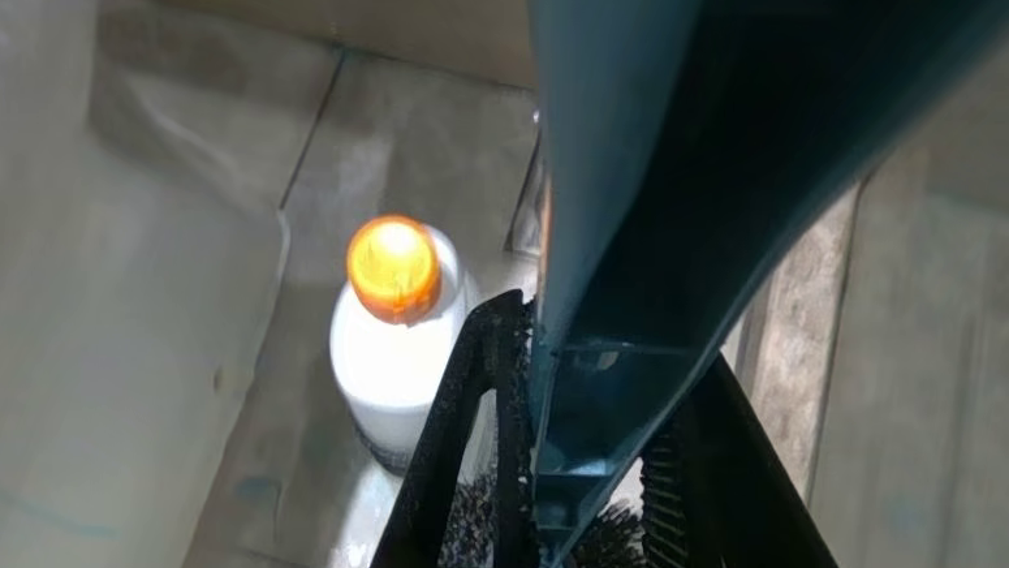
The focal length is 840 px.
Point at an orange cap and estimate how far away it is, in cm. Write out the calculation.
Pixel: (389, 255)
Opposite edges: (346, 269), (439, 269)
Apparent size = 439 − 346 = 93 px
Physical size ≈ 3.3 cm
Distance from the camera = focal length × physical size / apparent size = 840 × 3.3 / 93 = 29.8 cm
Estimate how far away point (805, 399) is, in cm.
50.1
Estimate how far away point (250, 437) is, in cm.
53.5
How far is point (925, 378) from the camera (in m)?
0.54
